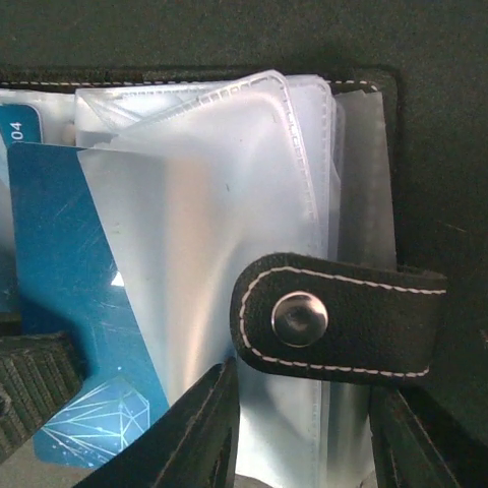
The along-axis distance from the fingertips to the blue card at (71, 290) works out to 8 mm.
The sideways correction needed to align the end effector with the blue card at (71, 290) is 56 mm to the left.
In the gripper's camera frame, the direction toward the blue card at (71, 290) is up.
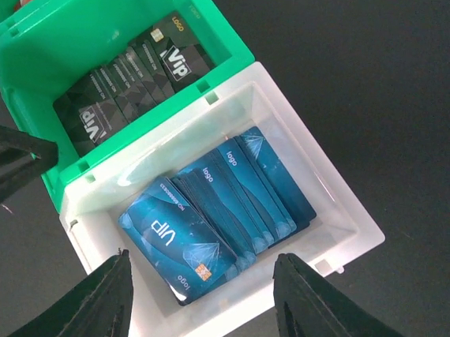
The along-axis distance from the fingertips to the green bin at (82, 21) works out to 191 mm.
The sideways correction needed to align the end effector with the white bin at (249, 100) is 30 mm to the right.
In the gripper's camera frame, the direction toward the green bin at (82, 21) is up.
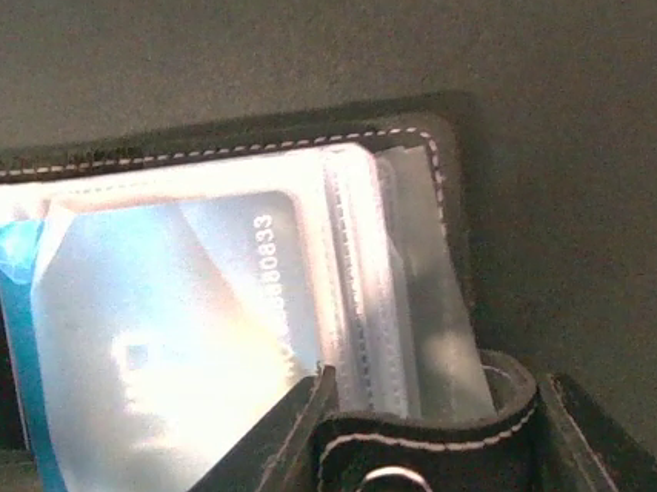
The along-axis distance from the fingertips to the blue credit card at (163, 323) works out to 9 mm.
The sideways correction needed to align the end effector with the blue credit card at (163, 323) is 46 mm to the left.
